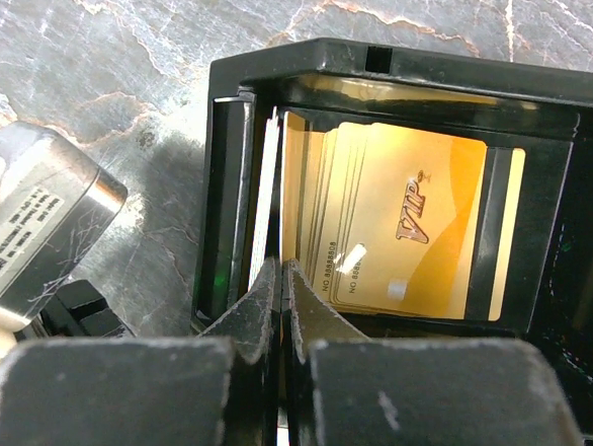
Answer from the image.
Q1. Pick the nearer of the spot at <204, 56> and the spot at <101, 177>.
A1. The spot at <101, 177>

Q2. Can you measure the spot at <340, 148> to the spot at <479, 262>? Spell it out.
A2. Eighty-eight millimetres

Q3. Tell me the distance from the viewpoint to the spot at <398, 242>. Spell it out.
A3. One hundred eighty-four millimetres

Q4. Find the real distance, not the image one, between the spot at <135, 226> and the spot at <398, 242>. Spell it out.
A4. One hundred twenty-eight millimetres

Q5. I'm wondering how far the spot at <204, 56> is from the spot at <376, 134>. Spell it out.
A5. Eighty-seven millimetres

Q6. What's the camera depth reading for the spot at <376, 134>? Spell it out.
A6. One hundred seventy-six millimetres

Q7. If I'm looking through this camera, how far away is the spot at <340, 148>? Spell it out.
A7. One hundred seventy-five millimetres

Q8. Estimate depth: the spot at <479, 262>. Spell it out.
A8. One hundred ninety-three millimetres

